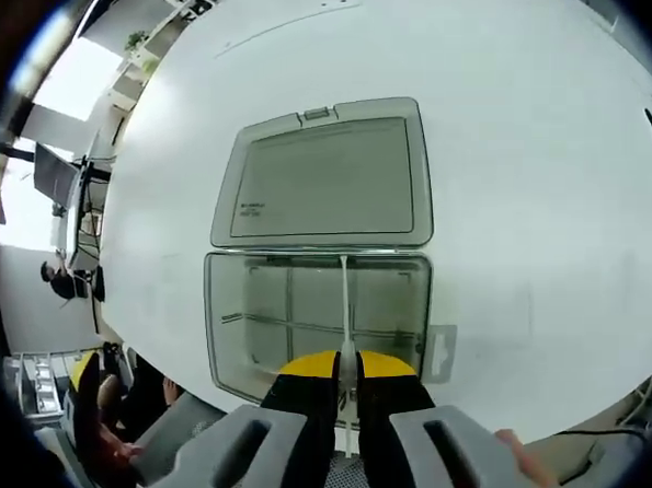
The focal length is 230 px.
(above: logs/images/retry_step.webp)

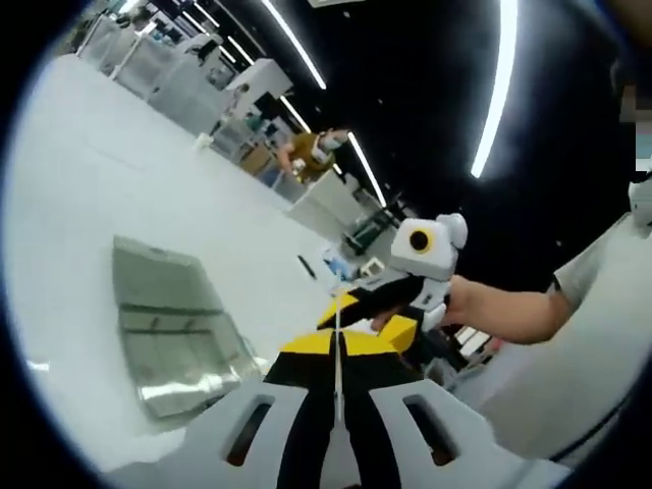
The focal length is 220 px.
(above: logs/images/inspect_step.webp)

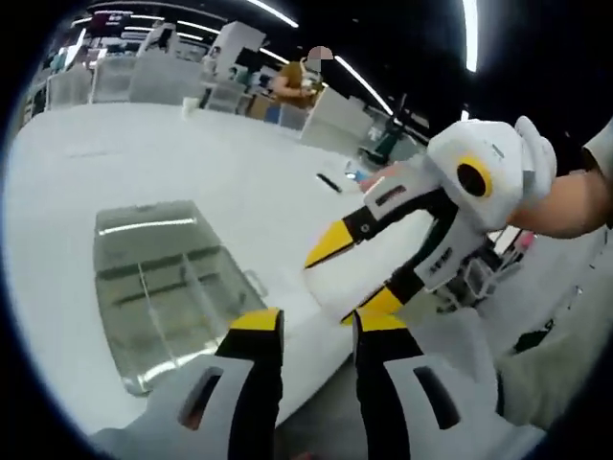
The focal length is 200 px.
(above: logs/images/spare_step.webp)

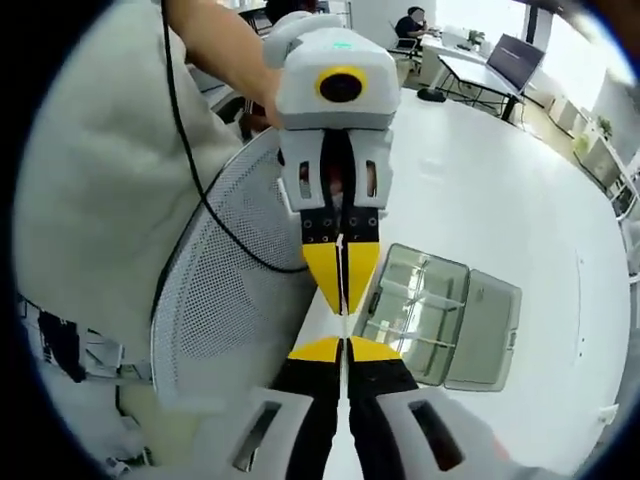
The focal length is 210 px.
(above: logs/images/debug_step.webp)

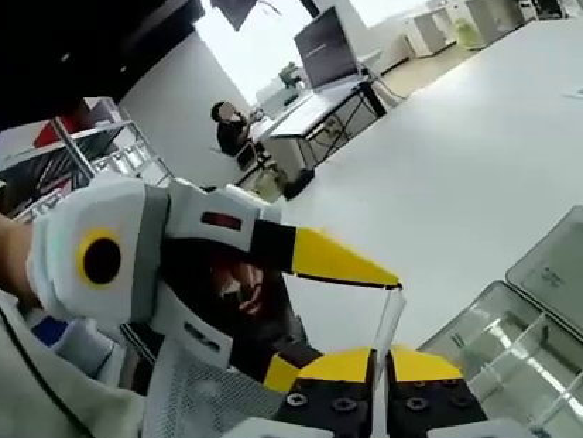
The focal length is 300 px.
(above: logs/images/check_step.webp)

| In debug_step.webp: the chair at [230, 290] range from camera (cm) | 23.0 |
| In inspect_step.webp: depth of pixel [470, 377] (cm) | 162.5 |
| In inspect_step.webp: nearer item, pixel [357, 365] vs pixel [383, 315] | pixel [357, 365] |
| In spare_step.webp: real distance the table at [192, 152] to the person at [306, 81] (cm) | 143.8 |
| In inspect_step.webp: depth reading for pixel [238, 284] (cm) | 41.1 |
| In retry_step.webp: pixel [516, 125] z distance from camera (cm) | 13.1 |
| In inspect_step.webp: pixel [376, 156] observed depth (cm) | 523.8 |
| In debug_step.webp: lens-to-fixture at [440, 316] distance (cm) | 26.1 |
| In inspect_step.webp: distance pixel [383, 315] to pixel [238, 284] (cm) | 31.6 |
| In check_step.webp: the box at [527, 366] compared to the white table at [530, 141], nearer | box |
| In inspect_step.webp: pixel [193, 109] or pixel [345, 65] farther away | pixel [345, 65] |
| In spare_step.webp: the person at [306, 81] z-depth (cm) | 142.6 |
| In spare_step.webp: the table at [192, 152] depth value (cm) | 44.0 |
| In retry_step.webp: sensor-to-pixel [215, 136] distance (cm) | 25.1 |
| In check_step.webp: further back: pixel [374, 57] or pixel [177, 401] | pixel [374, 57] |
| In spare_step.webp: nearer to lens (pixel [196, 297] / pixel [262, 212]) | pixel [196, 297] |
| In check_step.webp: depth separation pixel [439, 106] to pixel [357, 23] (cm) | 293.2 |
